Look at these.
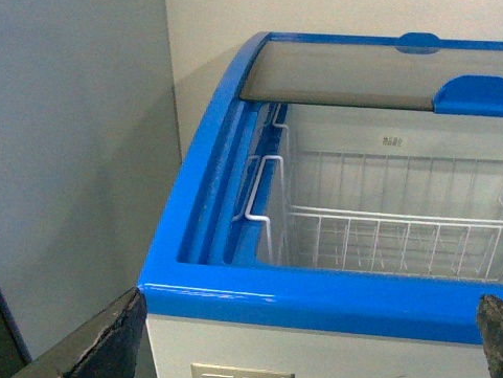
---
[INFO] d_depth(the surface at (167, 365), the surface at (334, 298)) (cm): 4.5
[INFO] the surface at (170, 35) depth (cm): 81.4
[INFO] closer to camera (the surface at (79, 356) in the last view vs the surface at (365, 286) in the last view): surface at (79, 356) in the last view
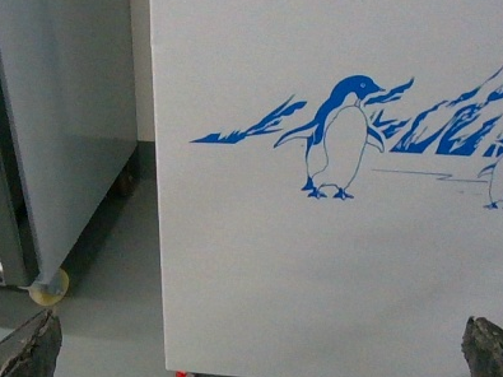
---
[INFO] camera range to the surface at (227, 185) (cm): 52.7
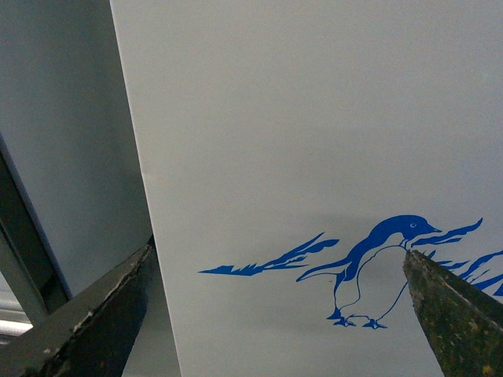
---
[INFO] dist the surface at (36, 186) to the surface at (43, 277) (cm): 12.3
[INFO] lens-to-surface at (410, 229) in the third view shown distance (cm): 21.1
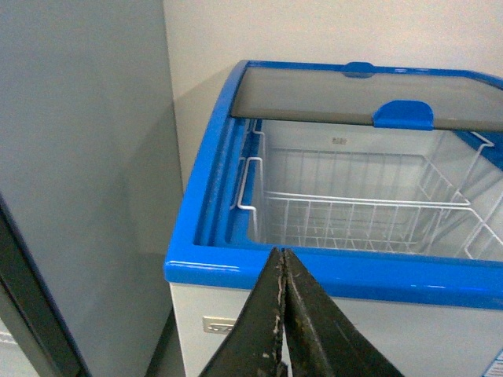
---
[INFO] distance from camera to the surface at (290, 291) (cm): 7.9
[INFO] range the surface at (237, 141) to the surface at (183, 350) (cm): 24.0
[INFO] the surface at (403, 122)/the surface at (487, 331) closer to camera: surface at (487, 331)
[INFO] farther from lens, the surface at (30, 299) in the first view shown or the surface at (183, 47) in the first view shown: surface at (183, 47) in the first view shown
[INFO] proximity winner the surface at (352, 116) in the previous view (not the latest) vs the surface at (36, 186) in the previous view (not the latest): surface at (352, 116) in the previous view (not the latest)
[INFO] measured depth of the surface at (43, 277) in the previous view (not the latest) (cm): 40.8
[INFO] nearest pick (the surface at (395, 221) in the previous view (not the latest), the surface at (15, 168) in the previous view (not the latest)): surface at (395, 221) in the previous view (not the latest)
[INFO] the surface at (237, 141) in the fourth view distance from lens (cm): 39.2
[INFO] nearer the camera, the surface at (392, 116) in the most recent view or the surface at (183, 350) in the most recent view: surface at (183, 350) in the most recent view
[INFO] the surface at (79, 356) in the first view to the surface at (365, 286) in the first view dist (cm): 18.3
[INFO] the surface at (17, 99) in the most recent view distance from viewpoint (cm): 34.2
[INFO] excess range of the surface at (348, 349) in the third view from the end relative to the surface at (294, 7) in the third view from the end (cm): 18.5
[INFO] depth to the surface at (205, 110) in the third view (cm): 18.1
